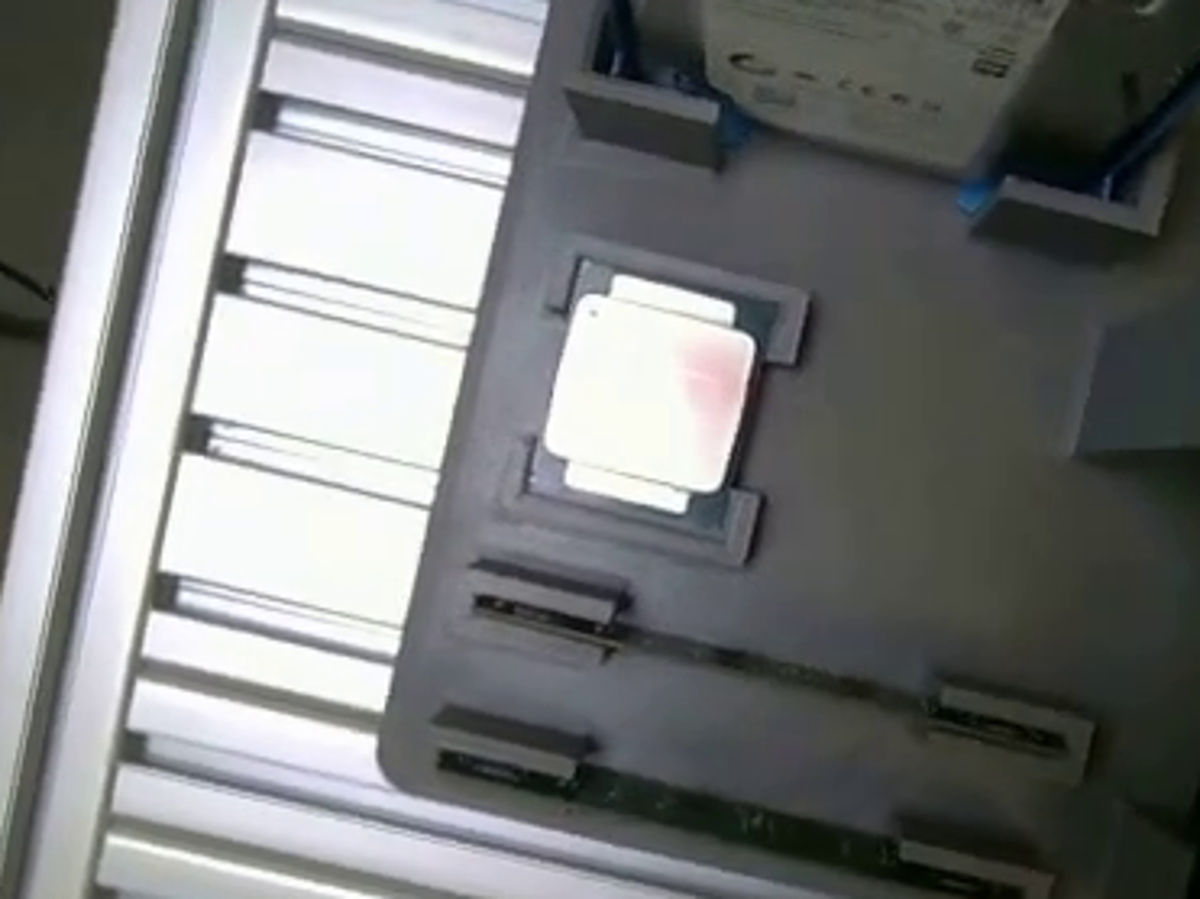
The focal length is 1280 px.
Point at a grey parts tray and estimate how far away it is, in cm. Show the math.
Position in the image: (781, 606)
Endpoints: (796, 883), (954, 196)
Size in the image = sqrt((954 - 796)^2 + (883 - 196)^2) = 705 px
True size ≈ 16.7 cm
Distance from the camera = focal length * true size / size in the image = 1280 * 16.7 / 705 = 30.3 cm
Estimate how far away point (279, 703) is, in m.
0.316
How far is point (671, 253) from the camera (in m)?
0.297
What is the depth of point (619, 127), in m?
0.279
